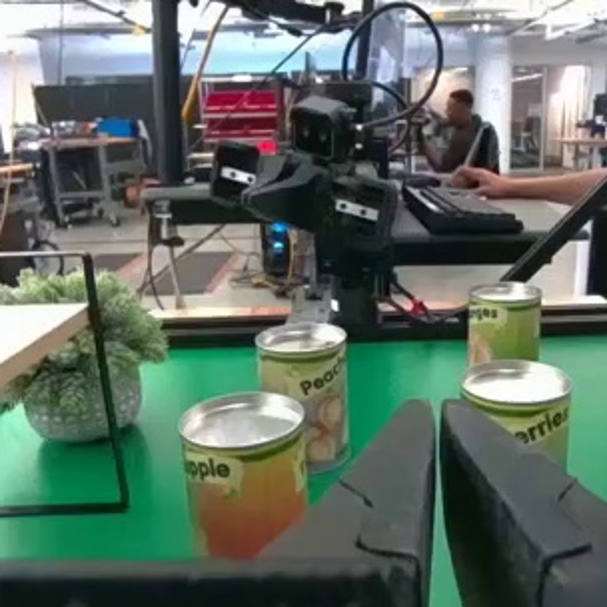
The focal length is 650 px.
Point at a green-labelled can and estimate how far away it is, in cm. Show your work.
Position in the image: (502, 304)
Edge pixels: (470, 323), (540, 323)
Apparent size = 540 - 470 = 70 px
Real size ≈ 6.3 cm
Depth = focal length × real size / apparent size = 650 × 6.3 / 70 = 58.5 cm
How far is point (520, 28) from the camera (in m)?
4.449
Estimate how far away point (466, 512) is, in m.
0.083
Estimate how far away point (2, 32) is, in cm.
477.4
